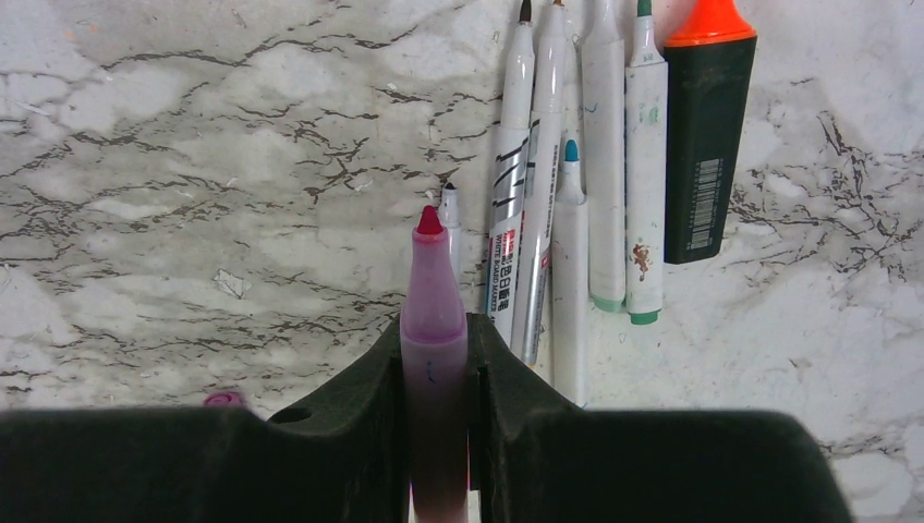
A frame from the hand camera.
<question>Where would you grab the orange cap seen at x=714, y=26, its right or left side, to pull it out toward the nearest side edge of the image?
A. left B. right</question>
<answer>B</answer>
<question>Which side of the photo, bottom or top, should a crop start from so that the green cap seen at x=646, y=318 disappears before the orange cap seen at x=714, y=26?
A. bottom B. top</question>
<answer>A</answer>
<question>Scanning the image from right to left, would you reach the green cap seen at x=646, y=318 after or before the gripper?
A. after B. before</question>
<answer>B</answer>
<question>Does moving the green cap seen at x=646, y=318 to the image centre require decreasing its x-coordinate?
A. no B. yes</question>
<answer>B</answer>
